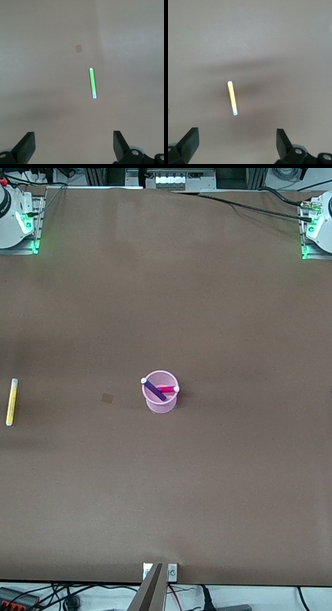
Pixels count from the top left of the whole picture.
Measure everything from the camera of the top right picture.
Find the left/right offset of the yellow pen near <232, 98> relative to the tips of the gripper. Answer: 4.2cm left, roughly.
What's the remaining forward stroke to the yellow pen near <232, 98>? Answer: Something like 32.6cm.
